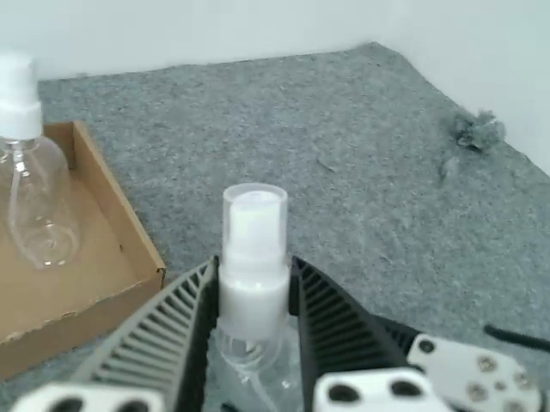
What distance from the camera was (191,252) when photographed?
33.3 cm

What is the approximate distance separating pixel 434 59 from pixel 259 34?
299mm

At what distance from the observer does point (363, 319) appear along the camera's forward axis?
9.3 centimetres

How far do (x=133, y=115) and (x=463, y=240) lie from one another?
1.248 ft

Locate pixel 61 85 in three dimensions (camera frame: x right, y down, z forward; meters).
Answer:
(-0.240, -0.139, 0.442)

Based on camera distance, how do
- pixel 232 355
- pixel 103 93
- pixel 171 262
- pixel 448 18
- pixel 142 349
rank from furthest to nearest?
pixel 448 18 → pixel 103 93 → pixel 171 262 → pixel 232 355 → pixel 142 349

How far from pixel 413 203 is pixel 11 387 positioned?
38.9 cm

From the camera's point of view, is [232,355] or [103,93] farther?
[103,93]

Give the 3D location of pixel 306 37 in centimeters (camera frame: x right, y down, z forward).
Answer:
(5.4, -27.7, 63.0)

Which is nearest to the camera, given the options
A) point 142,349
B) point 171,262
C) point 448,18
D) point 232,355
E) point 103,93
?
point 142,349

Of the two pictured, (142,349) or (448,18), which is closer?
(142,349)

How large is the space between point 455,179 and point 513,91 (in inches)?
7.68

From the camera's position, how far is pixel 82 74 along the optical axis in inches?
19.04

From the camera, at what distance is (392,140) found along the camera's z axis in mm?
494

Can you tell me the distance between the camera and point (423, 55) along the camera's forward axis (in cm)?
66.9

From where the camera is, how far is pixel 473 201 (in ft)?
1.48

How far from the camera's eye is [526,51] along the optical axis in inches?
20.47

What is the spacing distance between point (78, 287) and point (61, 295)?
1.3 centimetres

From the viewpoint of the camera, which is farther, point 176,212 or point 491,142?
point 491,142

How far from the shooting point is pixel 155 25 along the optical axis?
49.7 centimetres

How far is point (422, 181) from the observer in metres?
0.46

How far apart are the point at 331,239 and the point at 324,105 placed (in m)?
0.22

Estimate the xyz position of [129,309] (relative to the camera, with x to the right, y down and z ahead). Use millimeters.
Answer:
(-101, 71, 272)
